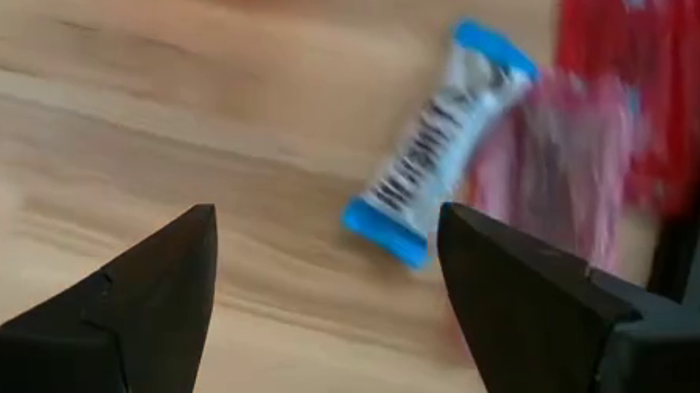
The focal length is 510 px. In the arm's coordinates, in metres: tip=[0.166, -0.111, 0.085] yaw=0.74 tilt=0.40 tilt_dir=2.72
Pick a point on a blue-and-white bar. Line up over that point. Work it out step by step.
Blue-and-white bar: pixel (442, 146)
Spot straight below the gripper: (354, 184)
Error right in the picture ≈ 0.033 m
Error up in the picture ≈ 0.016 m
Picture right, in the arm's axes = (cos(yaw), sin(yaw)) = (cos(0.74), sin(0.74)) = (0.738, 0.674)
Picture up, in the arm's axes = (-sin(yaw), cos(yaw)) = (-0.674, 0.738)
Move = error right * picture right + error up * picture up = 0.033 * (0.738, 0.674) + 0.016 * (-0.674, 0.738) = (0.014, 0.034) m
Target = tip + move = (0.166, -0.111) + (0.014, 0.034) = (0.180, -0.077) m
Distance to move = sqrt(0.014^2 + 0.034^2) = 0.037 m
Lined up already (within 0.02 m)? 0.037 >= 0.02, so no
